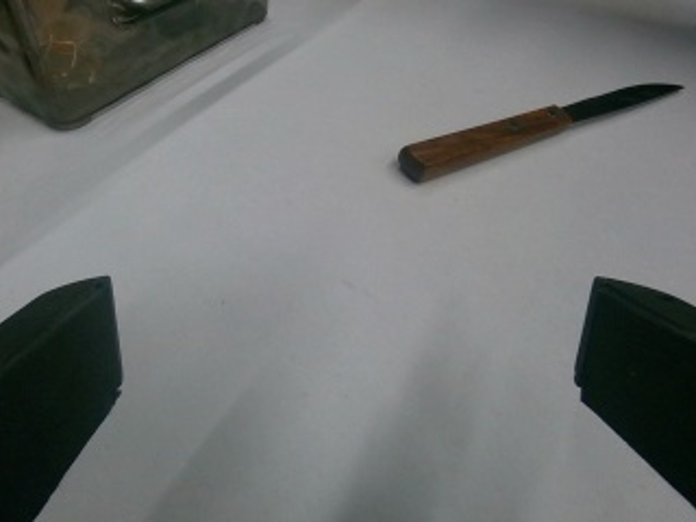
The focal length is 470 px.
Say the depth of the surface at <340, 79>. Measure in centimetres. 24.4 centimetres
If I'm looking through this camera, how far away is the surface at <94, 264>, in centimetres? 14.6 centimetres
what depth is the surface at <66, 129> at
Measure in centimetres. 18.3 centimetres
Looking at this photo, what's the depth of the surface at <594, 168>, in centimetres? 22.8 centimetres
